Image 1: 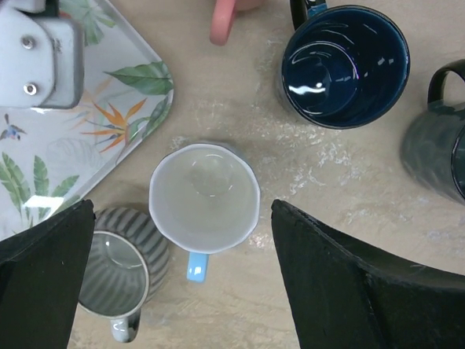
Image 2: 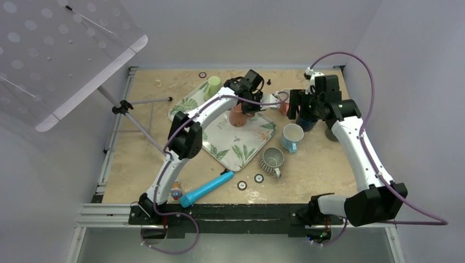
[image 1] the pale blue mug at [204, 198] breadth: 3.2 inches
